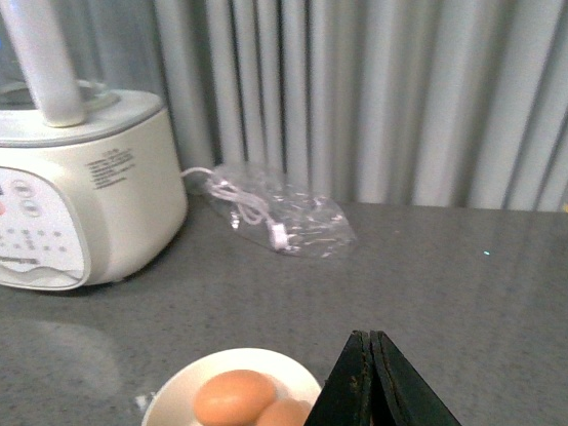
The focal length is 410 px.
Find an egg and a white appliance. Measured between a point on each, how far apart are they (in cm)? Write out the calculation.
Egg: pixel (228, 404), depth: about 28.4 cm
White appliance: pixel (91, 195), depth: about 37.4 cm
Gap in the image plane: about 21.7 cm
Depth gap = 37.4 - 28.4 = 9.0 cm
Distance = sqrt(gap in the image plane^2 + depth gap^2) = sqrt(21.7^2 + 9.0^2) = 23.5 cm
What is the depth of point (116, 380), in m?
0.347
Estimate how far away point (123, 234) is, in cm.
41.4
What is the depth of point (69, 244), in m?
0.380
